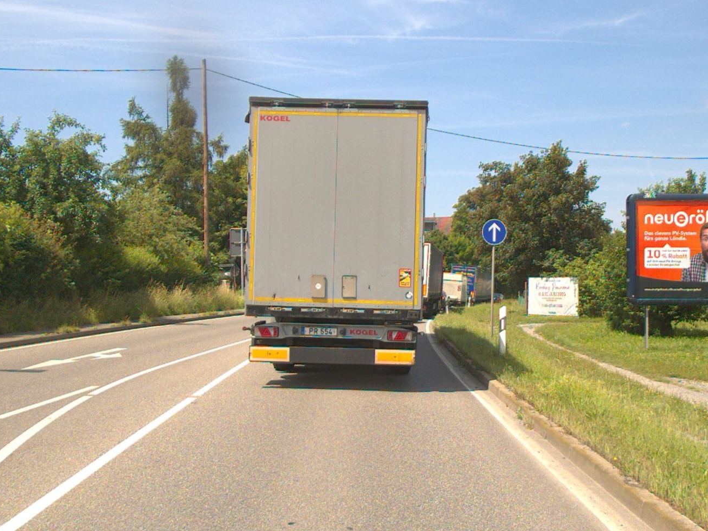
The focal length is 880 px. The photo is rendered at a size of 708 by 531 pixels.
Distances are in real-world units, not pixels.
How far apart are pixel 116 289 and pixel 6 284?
8540mm

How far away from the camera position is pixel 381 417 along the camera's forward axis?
10.1 m

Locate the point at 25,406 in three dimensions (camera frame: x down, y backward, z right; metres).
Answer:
(1.61, -10.56, -3.94)

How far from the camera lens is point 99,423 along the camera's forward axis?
9343mm

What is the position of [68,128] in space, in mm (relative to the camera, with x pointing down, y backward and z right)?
(-4311, -29198, -9456)

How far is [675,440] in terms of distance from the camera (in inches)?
319

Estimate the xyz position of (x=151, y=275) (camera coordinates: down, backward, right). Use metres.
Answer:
(0.37, -35.04, -8.06)

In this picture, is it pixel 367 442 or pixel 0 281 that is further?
pixel 0 281

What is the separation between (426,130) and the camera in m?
14.1

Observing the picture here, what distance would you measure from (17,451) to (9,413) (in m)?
2.16

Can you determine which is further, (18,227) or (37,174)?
(37,174)

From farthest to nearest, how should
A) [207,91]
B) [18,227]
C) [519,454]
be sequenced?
1. [207,91]
2. [18,227]
3. [519,454]

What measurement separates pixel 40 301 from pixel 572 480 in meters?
20.0

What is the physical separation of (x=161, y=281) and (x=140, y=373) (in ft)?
74.3

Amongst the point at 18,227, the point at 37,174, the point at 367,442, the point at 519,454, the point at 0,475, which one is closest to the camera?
the point at 0,475

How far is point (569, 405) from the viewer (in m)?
9.91

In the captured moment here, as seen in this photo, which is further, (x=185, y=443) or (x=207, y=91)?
(x=207, y=91)

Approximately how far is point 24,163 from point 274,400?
1915cm

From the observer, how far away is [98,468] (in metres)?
7.14

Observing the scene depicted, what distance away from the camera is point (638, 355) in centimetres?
2185

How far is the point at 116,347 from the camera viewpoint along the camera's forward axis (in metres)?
19.2

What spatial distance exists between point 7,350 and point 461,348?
9.41 meters

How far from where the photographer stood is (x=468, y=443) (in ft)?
28.1
